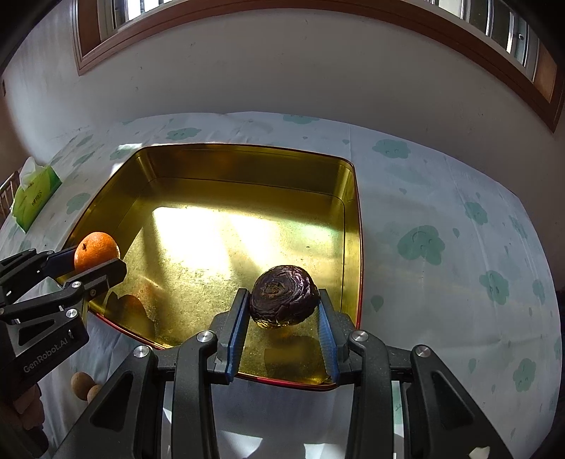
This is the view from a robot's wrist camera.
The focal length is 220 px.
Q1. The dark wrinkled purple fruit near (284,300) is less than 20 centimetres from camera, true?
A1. Yes.

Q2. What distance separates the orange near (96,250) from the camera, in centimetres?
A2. Roughly 11.3 centimetres from the viewpoint.

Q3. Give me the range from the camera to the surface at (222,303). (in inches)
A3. About 6.0 inches.

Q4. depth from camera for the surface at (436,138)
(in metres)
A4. 0.373 metres from the camera.

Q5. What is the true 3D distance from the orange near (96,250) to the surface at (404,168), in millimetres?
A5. Roughly 354 millimetres.

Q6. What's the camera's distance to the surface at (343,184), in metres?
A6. Around 0.192 metres.

